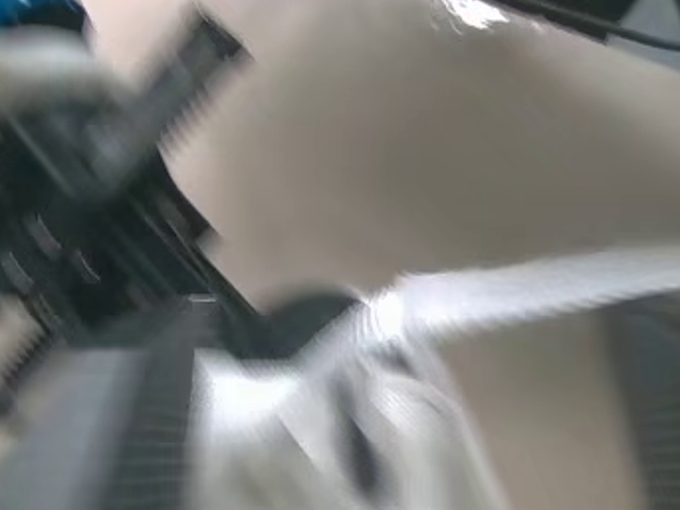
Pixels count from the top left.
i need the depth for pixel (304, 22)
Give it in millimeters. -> Pixel (304, 22) sits about 355 mm away.
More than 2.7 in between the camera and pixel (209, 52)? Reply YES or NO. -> YES
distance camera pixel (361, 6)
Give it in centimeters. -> Its depth is about 33.3 cm.
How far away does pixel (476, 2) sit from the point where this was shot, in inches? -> Looks like 11.2 in.
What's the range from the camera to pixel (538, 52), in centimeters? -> Close to 24.8 cm.
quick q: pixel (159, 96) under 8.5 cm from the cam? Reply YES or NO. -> NO
